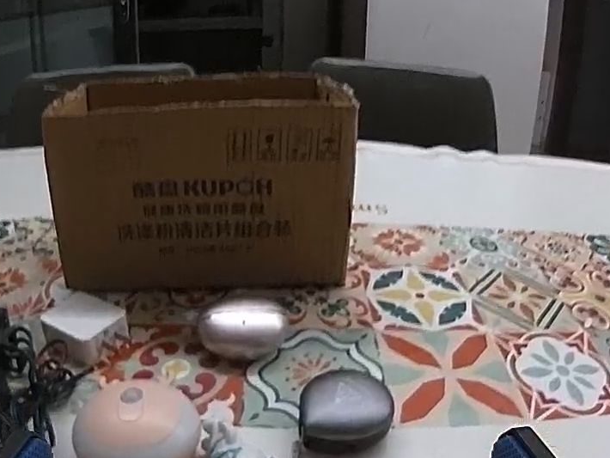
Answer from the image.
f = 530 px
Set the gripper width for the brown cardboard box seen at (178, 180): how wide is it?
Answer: 22.3 cm.
